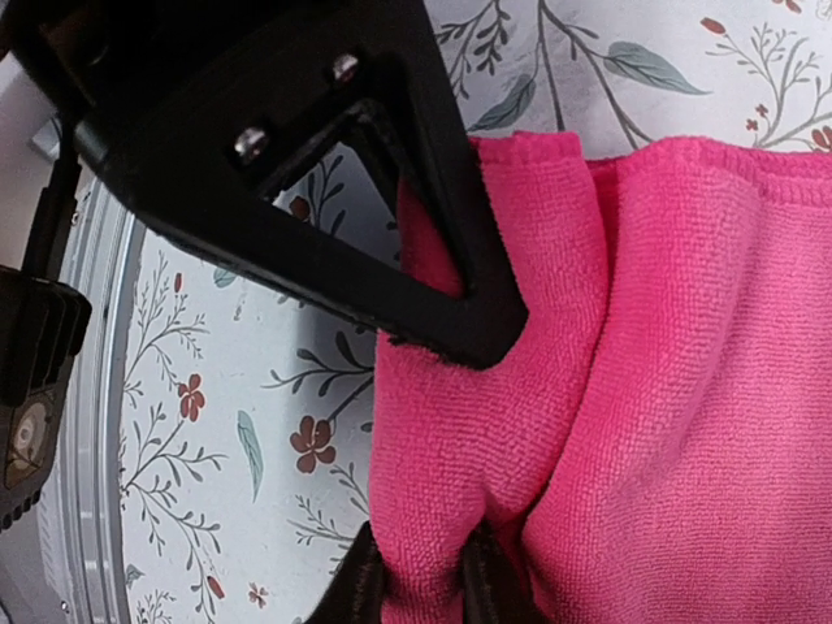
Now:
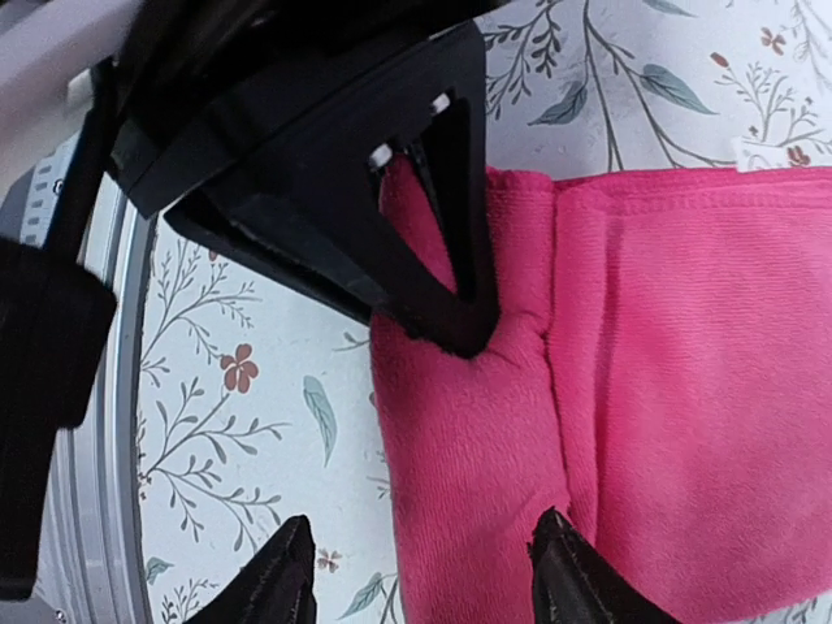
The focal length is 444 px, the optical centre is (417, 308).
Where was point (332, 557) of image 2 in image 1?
[260, 592]
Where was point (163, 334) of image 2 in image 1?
[139, 360]
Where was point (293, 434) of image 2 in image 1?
[229, 467]
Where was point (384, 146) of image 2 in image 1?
moved
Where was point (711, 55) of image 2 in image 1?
[702, 21]
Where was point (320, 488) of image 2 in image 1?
[250, 523]
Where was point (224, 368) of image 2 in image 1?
[180, 396]
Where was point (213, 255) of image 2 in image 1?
[177, 286]
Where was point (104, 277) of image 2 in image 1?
[102, 302]
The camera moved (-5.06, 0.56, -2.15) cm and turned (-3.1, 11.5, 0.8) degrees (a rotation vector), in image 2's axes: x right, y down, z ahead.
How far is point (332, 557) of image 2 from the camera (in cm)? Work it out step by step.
Match in image 1: (260, 592)
Lens distortion: too large to triangulate
Depth: about 14.6 cm
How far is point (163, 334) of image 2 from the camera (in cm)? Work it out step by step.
Match in image 1: (139, 360)
Lens distortion: too large to triangulate
Depth: about 17.0 cm
